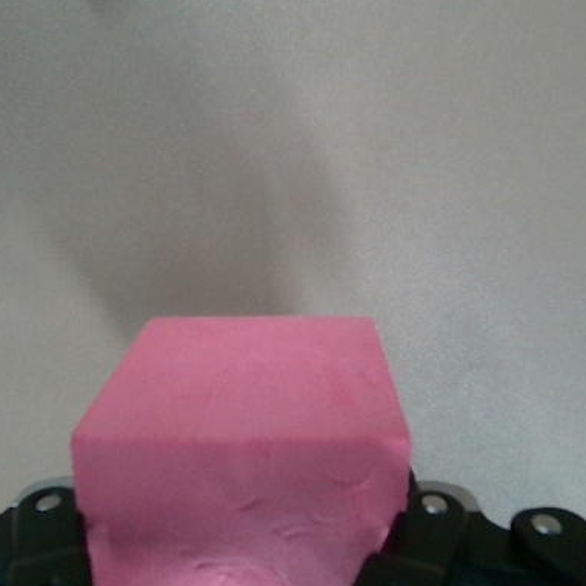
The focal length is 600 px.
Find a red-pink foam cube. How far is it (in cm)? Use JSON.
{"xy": [239, 451], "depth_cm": 10.3}
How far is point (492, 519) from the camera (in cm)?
24.0
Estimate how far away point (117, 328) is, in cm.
22.8
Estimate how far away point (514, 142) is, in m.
0.218
